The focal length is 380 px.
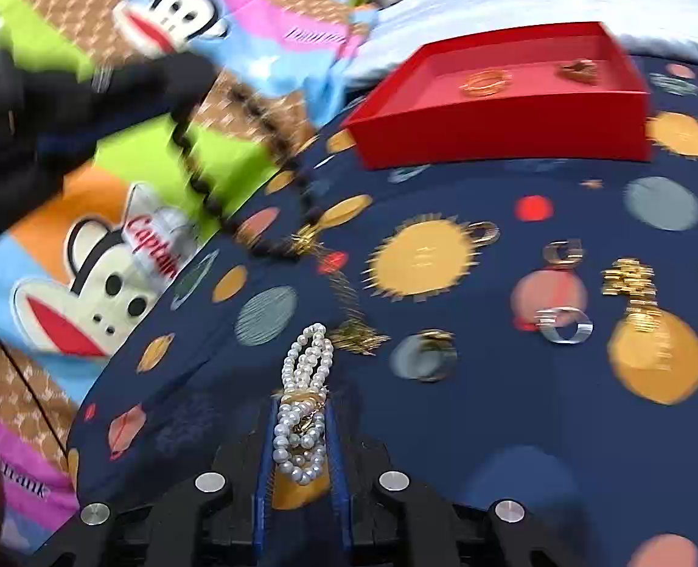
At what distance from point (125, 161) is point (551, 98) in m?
0.403

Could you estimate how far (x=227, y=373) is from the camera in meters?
0.231

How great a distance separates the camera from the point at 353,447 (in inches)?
3.51

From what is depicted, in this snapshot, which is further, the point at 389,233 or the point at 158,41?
the point at 158,41

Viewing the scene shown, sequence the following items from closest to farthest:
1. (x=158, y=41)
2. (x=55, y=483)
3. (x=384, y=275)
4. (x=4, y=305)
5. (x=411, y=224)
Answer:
(x=384, y=275) < (x=411, y=224) < (x=4, y=305) < (x=55, y=483) < (x=158, y=41)

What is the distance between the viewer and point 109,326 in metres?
0.342

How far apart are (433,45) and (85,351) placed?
54.6cm

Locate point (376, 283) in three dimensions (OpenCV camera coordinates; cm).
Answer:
(1.7, 0.0, 22.7)

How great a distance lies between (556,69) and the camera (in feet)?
1.042

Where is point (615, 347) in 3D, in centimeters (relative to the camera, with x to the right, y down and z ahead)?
(11.7, 2.4, 13.3)

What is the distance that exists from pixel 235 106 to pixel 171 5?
26.7 cm

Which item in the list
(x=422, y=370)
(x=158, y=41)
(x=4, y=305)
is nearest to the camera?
(x=422, y=370)

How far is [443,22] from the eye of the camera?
511 millimetres

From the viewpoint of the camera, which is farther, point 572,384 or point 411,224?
point 411,224

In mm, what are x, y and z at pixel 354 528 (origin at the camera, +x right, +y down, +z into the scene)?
(2, 49, 65)

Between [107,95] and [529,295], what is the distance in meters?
0.188

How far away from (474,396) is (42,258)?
1.356ft

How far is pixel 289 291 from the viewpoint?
25.9cm

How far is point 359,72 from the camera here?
19.67 inches

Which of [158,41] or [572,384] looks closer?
[572,384]

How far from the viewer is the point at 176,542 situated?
0.174ft

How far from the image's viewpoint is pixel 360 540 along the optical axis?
2.46 inches

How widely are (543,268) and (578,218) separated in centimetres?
4.4
